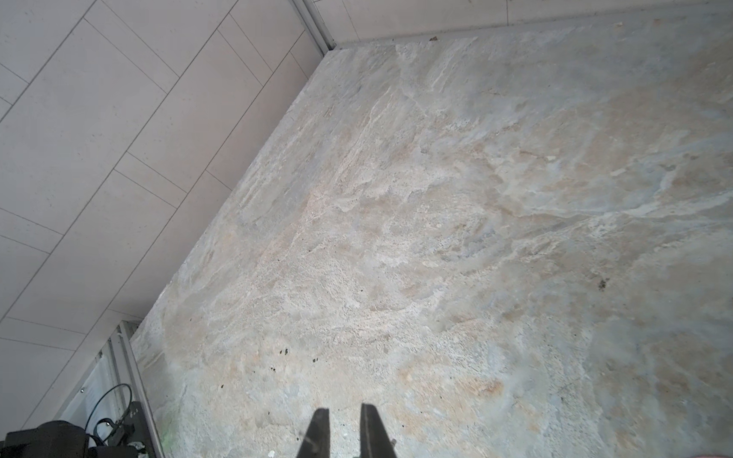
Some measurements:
The depth at pixel [194, 325] is 17.7 inches.
Of pixel [388, 295] and pixel [17, 160], nearest the camera position is pixel [388, 295].
Between pixel [570, 234] and pixel [614, 367], the one lying at greater depth is pixel [570, 234].
The distance from the camera to pixel [511, 98] comes out to 14.7 inches.
